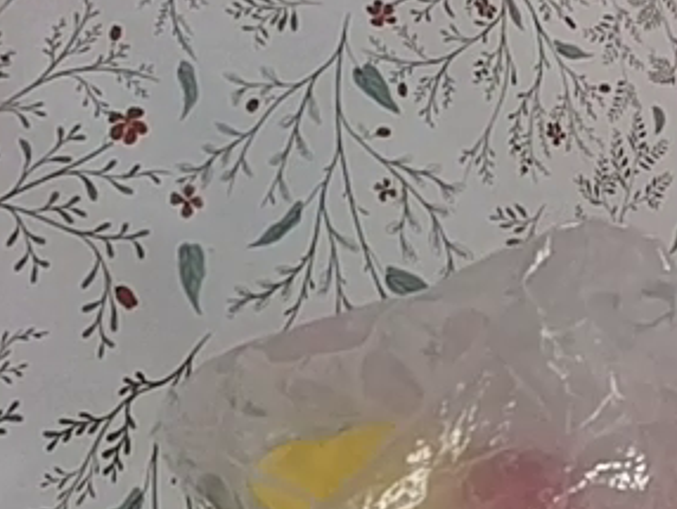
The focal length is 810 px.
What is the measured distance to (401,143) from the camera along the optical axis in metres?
0.424

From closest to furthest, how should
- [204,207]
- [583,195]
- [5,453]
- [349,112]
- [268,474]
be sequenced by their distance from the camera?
[5,453], [268,474], [204,207], [349,112], [583,195]

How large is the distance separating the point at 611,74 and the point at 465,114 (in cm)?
13.4

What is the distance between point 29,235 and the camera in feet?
1.098

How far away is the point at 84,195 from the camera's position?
350 millimetres

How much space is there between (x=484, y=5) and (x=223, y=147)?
0.203 m

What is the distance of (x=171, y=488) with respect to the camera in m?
0.326

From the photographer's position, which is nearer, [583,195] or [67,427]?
[67,427]

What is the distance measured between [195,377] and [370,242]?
0.112 metres

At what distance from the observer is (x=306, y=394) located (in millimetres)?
356

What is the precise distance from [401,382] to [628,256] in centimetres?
17.0

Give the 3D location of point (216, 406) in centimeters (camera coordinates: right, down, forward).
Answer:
(-5.3, 6.5, 34.1)

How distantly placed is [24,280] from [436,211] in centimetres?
20.9

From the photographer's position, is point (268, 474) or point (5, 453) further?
point (268, 474)

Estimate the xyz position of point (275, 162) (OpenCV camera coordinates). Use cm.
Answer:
(-3.1, -4.5, 39.1)

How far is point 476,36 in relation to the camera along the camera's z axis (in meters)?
0.469

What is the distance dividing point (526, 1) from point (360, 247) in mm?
220

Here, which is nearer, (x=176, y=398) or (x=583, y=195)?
(x=176, y=398)

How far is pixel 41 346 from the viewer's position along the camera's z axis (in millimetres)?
323

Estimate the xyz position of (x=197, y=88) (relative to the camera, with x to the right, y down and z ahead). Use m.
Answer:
(-0.069, -0.081, 0.387)

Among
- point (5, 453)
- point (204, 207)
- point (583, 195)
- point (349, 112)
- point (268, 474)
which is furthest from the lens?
point (583, 195)

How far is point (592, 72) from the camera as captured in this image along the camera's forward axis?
0.502 m

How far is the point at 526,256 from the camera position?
419mm
